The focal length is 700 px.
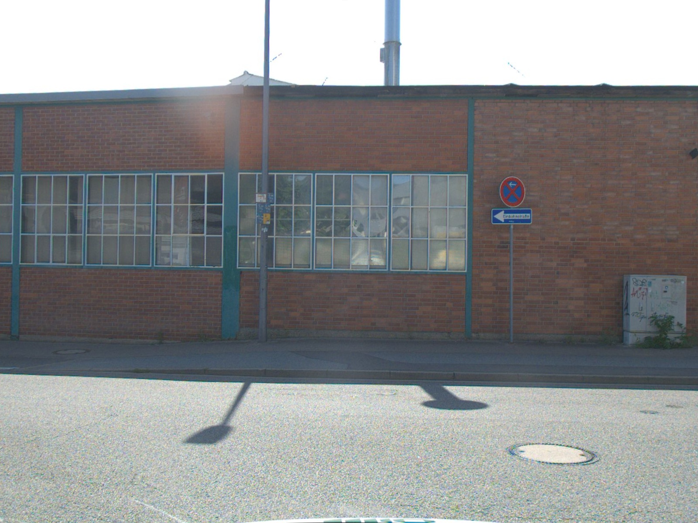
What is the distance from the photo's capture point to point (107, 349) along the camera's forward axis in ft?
48.7

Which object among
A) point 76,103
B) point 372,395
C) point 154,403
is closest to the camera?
point 154,403

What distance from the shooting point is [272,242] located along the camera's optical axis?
15.0 meters

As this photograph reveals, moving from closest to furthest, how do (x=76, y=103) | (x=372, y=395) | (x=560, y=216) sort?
(x=372, y=395) → (x=560, y=216) → (x=76, y=103)

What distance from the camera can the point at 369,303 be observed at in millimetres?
14897

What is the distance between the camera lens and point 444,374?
11.1 m

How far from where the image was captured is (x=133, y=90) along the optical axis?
1529 centimetres

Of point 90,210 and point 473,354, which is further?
point 90,210

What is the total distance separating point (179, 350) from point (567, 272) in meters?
8.13

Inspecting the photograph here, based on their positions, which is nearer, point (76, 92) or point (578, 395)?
point (578, 395)

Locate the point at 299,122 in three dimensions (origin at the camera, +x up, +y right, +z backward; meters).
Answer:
(2.83, -1.04, -14.97)

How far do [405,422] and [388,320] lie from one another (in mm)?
7223

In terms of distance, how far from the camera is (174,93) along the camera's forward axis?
15.1 meters

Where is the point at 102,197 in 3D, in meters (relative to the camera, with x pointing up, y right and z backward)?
(1.38, -5.59, -15.90)

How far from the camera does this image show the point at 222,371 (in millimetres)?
11399

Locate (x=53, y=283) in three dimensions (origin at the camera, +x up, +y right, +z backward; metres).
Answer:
(-0.47, -6.65, -15.81)

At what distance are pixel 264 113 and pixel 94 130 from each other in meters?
3.93

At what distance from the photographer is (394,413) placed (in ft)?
26.4

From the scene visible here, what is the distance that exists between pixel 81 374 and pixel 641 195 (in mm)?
11341

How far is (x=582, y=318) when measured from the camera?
48.1 feet

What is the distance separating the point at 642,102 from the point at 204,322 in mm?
10213

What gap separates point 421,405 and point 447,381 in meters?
2.37

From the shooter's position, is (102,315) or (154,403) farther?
(102,315)
